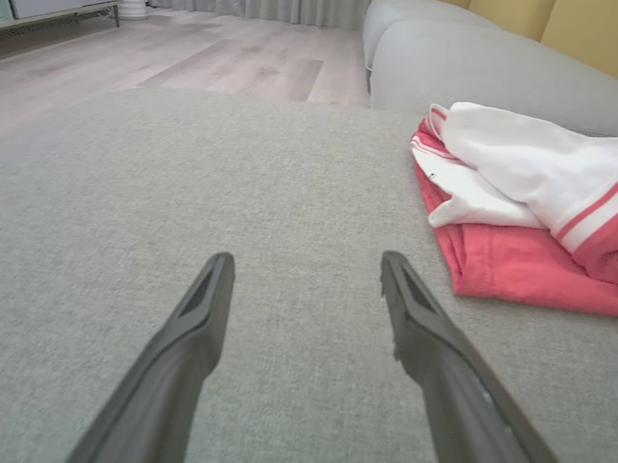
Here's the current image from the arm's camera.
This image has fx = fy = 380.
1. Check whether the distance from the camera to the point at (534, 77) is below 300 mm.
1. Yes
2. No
2
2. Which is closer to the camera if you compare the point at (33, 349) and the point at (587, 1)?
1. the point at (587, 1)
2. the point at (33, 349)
2
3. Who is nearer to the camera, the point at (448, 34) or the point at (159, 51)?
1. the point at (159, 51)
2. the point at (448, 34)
2
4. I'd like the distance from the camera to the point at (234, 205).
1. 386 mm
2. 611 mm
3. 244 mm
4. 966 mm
3
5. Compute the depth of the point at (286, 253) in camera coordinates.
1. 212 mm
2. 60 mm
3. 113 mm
1
